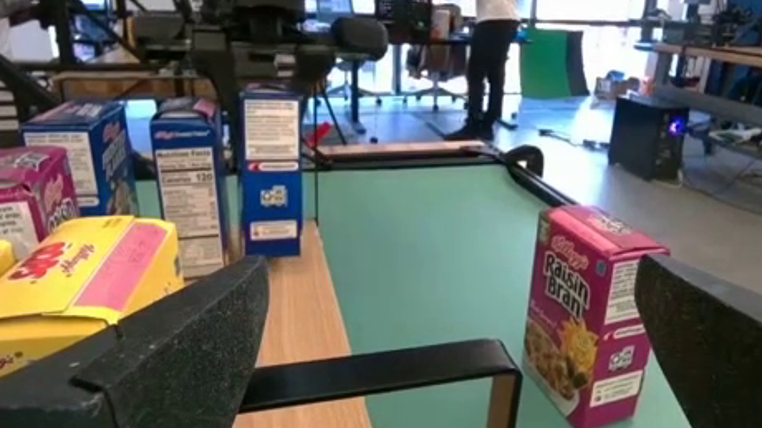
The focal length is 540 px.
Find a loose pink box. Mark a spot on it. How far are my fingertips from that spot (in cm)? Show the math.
Where the fingertips would meet: pixel (465, 287), depth ≈ 10.9 cm
Loose pink box: pixel (592, 314), depth ≈ 31.0 cm
Ahead = object depth − fingertip depth = 31.0 − 10.9 = 20.1 cm
Right of the fingertips ≈ 9.2 cm
Down from the fingertips ≈ 5.0 cm
Distance = √(ahead² + right² + down²) = √(20.1² + 9.2² + 5.0²) = 22.7 cm
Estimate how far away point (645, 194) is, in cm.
341.8
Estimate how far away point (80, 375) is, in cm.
6.2
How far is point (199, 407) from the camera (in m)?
0.080
